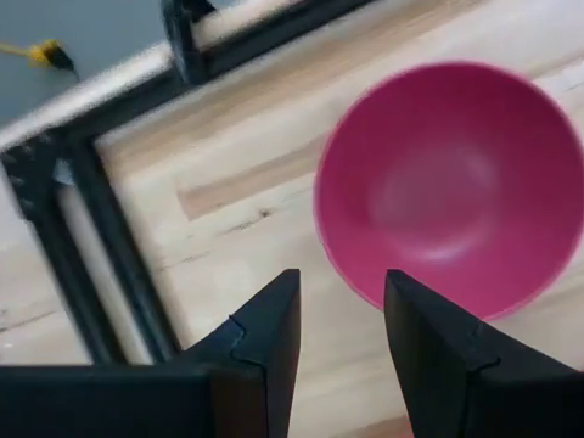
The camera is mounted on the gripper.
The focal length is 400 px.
- Is pixel (50,231) more distant from the camera than 23in?
- no
- Assess if pixel (340,230) is at a larger distance from the camera than pixel (243,61).
- no
- Range to pixel (304,196)? Tell me briefly.
- 12.4in from the camera.
- quick q: pixel (302,349) under 7.8in from the cam?
- no
